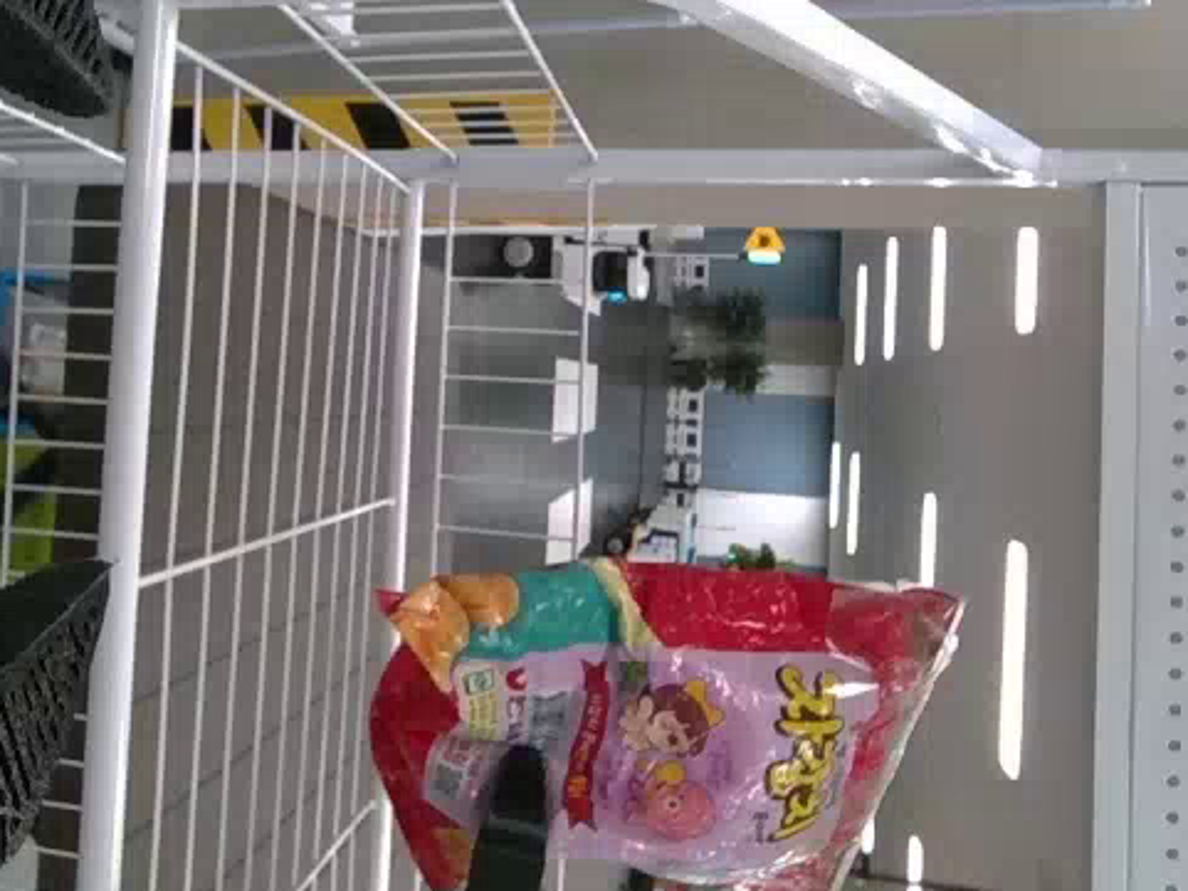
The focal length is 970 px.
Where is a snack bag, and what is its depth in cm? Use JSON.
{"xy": [722, 716], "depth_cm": 36.4}
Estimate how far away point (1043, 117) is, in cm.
137.5
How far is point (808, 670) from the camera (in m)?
0.373
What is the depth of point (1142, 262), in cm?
44.7
